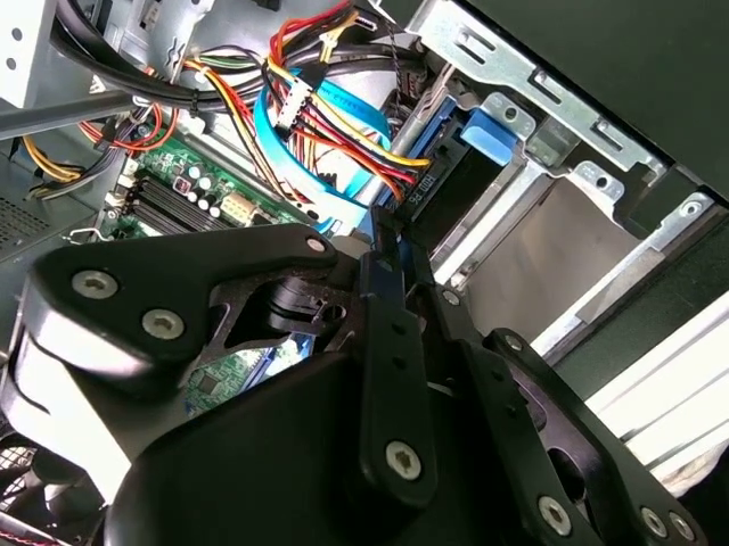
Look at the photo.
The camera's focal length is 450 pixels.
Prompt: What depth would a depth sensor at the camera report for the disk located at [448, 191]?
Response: About 152 mm from the camera.

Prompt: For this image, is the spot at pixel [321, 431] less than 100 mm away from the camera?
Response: Yes.

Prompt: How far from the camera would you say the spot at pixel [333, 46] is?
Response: Depth: 200 mm.

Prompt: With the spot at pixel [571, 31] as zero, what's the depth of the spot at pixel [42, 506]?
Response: Depth difference is 189 mm.

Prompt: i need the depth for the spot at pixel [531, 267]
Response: Roughly 248 mm from the viewpoint.

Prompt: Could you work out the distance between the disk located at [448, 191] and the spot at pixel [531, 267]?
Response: Looks like 118 mm.

